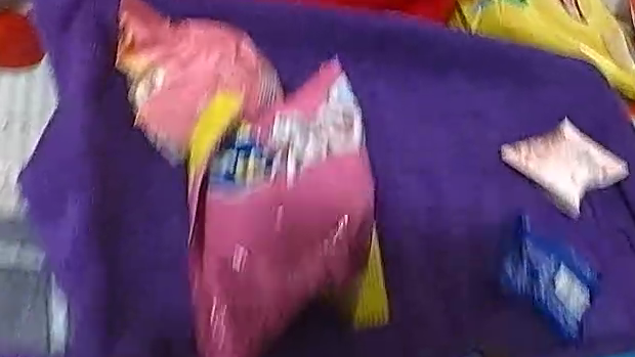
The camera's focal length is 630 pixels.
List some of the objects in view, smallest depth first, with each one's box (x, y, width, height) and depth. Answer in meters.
1. small blue snack packet: [500, 214, 99, 129], 0.267 m
2. small white pink packet: [500, 119, 129, 99], 0.316 m

